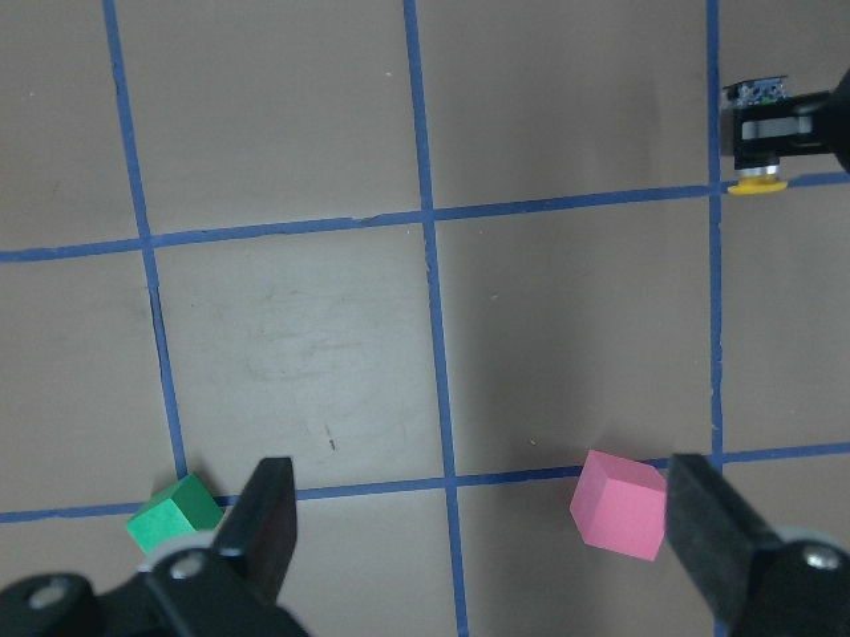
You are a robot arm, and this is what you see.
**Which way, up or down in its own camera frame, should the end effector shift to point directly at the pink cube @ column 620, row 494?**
down

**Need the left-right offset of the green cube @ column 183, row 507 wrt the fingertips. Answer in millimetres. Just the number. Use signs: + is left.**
229

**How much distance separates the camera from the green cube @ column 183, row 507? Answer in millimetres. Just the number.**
519

